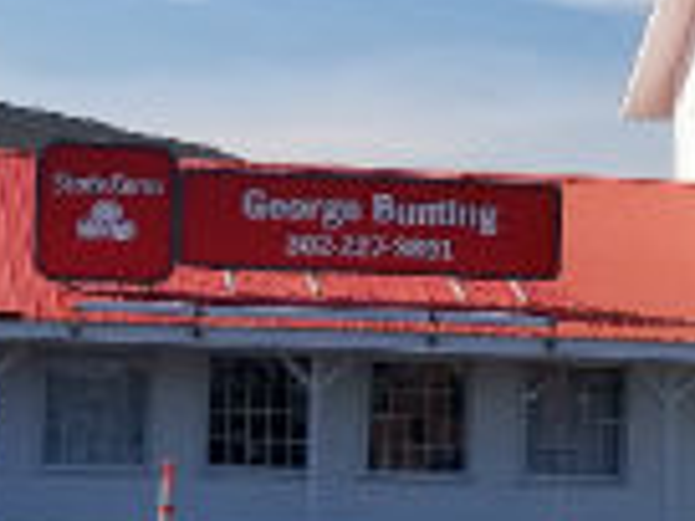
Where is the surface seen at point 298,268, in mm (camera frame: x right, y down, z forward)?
(-532, 83, 27180)

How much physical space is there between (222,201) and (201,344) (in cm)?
186

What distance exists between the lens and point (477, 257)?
27.6 metres

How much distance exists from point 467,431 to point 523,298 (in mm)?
1591

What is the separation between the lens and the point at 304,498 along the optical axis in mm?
27305

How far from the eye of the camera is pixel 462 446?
27.9m

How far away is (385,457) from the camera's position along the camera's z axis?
27.7 metres

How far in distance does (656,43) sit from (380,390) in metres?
11.4

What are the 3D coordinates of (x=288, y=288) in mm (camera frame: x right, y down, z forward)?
(-648, 307, 27425)

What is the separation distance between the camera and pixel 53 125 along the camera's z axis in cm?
6815

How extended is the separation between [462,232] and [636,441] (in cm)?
314

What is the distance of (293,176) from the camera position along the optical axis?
89.6 feet

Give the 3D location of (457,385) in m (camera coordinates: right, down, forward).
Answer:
(1.21, 1.39, 27.93)

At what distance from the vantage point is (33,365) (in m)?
26.8

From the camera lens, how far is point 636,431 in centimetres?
2828

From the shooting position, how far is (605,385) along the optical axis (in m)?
28.4
